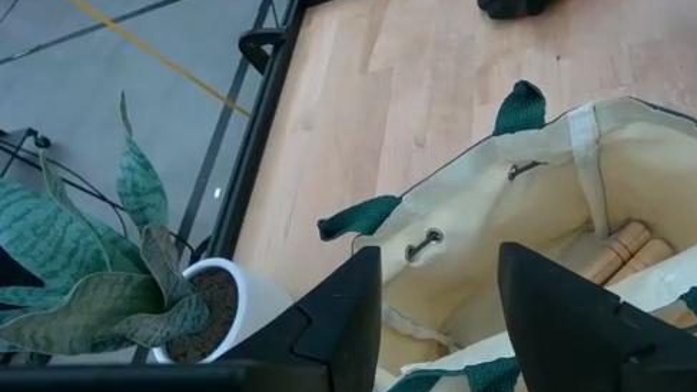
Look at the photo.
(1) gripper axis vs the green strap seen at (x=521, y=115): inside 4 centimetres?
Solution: No.
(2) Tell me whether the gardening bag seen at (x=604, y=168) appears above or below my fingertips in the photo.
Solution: Above.
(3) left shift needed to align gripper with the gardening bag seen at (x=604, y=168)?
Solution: No.
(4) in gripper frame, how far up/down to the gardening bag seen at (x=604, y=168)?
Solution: Down 2.8 centimetres.
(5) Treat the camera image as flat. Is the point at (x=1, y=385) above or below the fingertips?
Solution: Below.
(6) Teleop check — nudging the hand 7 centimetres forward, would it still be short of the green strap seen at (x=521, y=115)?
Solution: Yes.
